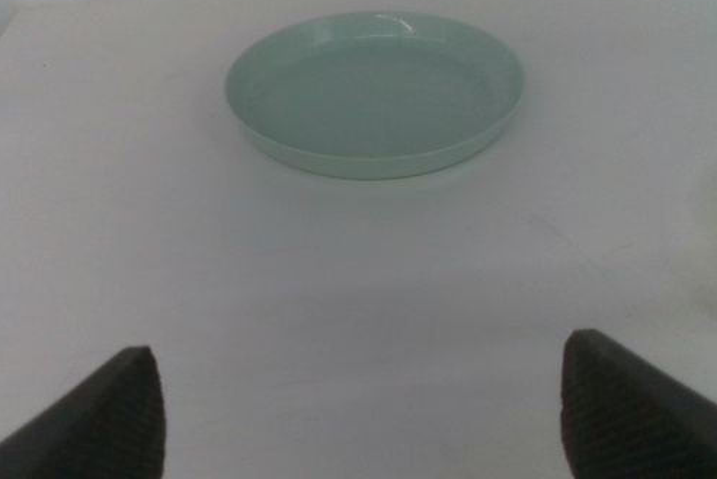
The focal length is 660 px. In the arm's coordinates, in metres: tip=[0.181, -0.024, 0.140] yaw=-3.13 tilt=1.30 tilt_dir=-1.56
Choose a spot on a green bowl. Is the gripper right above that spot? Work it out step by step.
Green bowl: pixel (375, 89)
Where the gripper would land: below the image
Gap right in the image ≈ 0.018 m
Gap up in the image ≈ 0.321 m
Image right, in the arm's axes = (cos(yaw), sin(yaw)) = (cos(-3.13), sin(-3.13)) = (-1.000, -0.012)
Image up, in the arm's axes = (-sin(yaw), cos(yaw)) = (0.012, -1.000)
Move = gap right · image right + gap up · image up = 0.018 · (-1.000, -0.012) + 0.321 · (0.012, -1.000) = (-0.014, -0.321) m
New position = tip + move = (0.181, -0.024) + (-0.014, -0.321) = (0.167, -0.345) m
Length of the move = √((-0.014)² + (-0.321)²) = 0.321 m
Lined up (within 0.02 m)? 0.321 ≥ 0.02, so no
